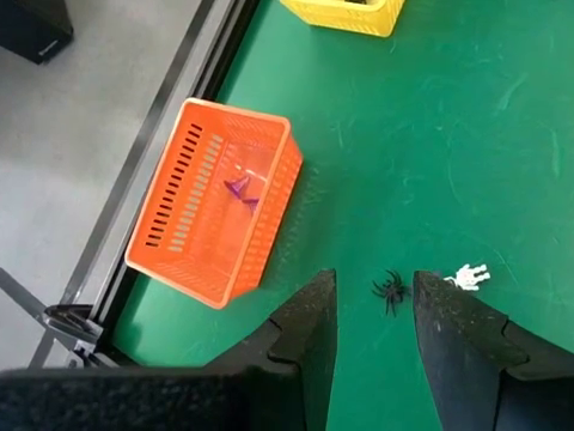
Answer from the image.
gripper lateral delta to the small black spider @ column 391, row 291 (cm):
3 right
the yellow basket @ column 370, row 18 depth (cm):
32
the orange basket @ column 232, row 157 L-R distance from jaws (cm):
11 left
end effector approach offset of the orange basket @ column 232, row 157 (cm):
27
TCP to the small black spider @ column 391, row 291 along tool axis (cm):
17
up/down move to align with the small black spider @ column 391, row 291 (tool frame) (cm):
10 down
